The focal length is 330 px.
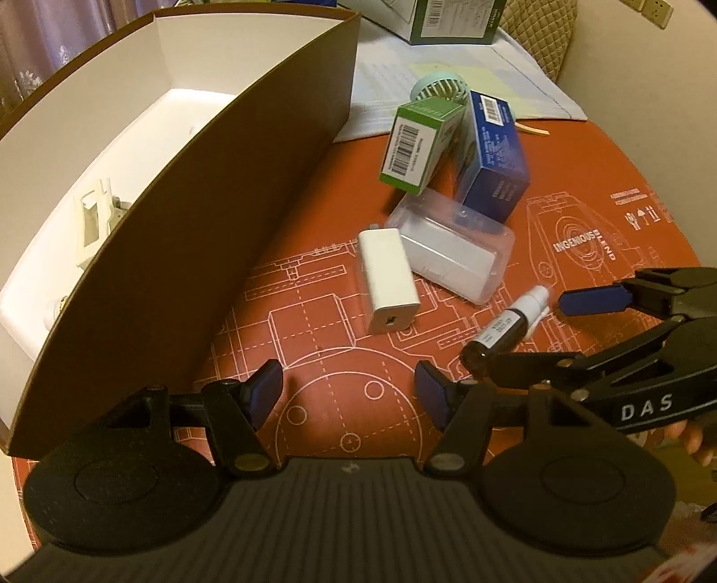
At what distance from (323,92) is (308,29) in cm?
8.5

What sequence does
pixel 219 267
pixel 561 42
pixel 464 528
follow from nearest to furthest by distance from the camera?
1. pixel 464 528
2. pixel 219 267
3. pixel 561 42

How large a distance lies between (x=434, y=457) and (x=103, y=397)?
0.397 ft

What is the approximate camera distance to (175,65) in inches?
11.52

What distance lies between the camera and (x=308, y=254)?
23.2cm

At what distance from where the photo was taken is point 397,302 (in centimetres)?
17.4

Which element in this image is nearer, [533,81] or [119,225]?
[119,225]

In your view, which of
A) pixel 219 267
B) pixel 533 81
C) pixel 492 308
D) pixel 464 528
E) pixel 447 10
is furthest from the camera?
pixel 533 81

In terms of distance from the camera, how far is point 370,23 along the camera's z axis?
452mm

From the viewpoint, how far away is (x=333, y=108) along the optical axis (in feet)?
0.824

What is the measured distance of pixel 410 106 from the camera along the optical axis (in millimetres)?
188

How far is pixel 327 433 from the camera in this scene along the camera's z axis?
6.95 inches

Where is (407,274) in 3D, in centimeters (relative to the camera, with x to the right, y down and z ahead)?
(3.1, -0.6, 18.3)

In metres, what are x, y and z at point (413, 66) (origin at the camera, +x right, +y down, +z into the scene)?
(0.085, -0.300, 0.382)

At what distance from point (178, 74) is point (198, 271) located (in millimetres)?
319

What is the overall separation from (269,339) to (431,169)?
157 millimetres

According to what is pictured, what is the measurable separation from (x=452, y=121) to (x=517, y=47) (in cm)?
50.7

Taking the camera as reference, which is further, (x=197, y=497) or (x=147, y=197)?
(x=147, y=197)

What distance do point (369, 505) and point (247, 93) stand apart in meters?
0.157

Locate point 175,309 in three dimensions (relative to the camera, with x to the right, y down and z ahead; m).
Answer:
(-0.082, 0.011, 0.142)

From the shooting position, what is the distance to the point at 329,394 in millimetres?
187

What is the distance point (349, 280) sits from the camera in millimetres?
224
